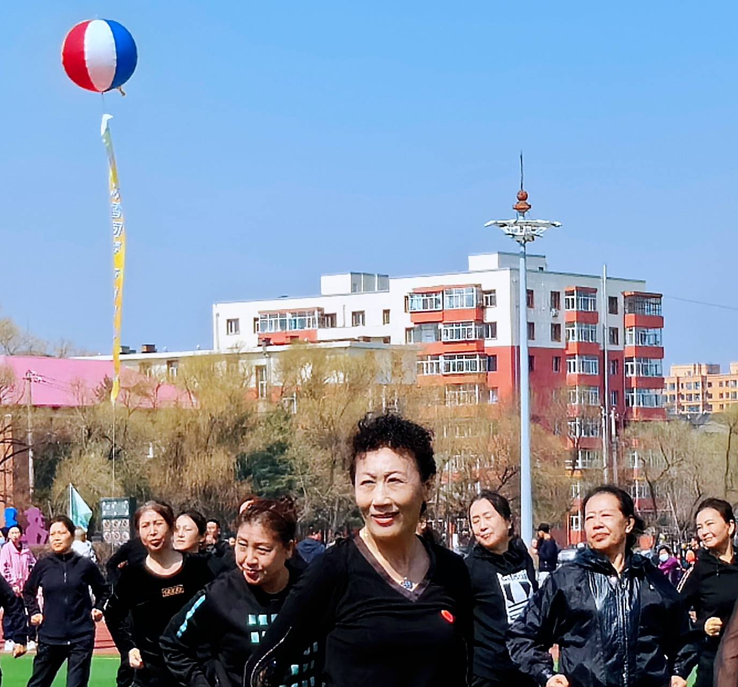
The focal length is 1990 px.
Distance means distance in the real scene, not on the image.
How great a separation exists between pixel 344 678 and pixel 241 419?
7127cm

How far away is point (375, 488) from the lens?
537cm

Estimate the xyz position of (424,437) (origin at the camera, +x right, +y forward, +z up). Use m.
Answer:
(0.15, 5.53, -0.26)

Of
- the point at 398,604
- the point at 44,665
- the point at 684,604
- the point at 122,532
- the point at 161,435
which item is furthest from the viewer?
the point at 161,435

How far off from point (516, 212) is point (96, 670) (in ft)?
82.1

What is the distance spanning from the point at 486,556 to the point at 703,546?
175 centimetres

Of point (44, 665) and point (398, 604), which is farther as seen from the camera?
point (44, 665)

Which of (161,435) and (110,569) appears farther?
(161,435)

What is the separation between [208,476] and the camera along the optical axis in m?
74.8

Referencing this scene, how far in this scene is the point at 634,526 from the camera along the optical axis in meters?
9.25

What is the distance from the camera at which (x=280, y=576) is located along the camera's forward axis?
7.66m

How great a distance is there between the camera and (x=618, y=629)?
8.85 m

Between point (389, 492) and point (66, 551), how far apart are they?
13.2 meters

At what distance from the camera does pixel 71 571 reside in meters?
18.0

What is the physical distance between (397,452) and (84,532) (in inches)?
1086

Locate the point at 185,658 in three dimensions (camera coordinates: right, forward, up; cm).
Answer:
(-76, 816, -130)

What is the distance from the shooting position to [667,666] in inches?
350

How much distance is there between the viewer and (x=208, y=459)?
7509 cm

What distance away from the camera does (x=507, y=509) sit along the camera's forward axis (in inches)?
451

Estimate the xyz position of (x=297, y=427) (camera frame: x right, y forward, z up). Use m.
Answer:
(-2.82, 78.53, -3.34)

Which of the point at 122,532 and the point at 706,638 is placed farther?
the point at 122,532

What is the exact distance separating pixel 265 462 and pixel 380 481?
72363mm

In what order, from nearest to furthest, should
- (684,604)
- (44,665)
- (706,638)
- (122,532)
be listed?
1. (684,604)
2. (706,638)
3. (44,665)
4. (122,532)
